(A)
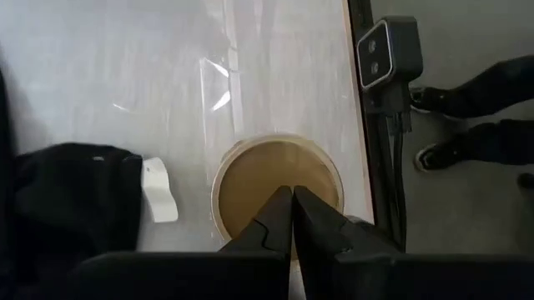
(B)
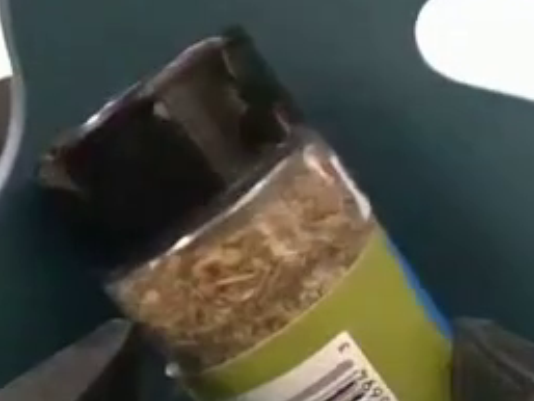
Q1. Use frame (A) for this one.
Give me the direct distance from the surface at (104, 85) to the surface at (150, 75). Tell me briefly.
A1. roughly 3.9 centimetres

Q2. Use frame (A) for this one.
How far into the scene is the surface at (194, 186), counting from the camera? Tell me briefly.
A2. Roughly 22.6 centimetres from the viewpoint.

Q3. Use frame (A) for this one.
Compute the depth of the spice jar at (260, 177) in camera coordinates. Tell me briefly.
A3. The spice jar at (260, 177) sits about 11.9 centimetres away.

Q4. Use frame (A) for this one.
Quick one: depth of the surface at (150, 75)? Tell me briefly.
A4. It's roughly 23.1 centimetres from the lens.

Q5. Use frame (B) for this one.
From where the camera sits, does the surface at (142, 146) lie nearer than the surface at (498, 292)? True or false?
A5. True

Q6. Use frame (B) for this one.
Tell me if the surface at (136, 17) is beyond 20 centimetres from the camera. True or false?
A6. False

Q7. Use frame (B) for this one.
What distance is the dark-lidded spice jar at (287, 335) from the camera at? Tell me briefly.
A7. 9.7 centimetres or so.

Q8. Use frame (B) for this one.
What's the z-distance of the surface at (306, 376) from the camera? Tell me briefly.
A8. The camera is 9.7 centimetres from the surface at (306, 376).

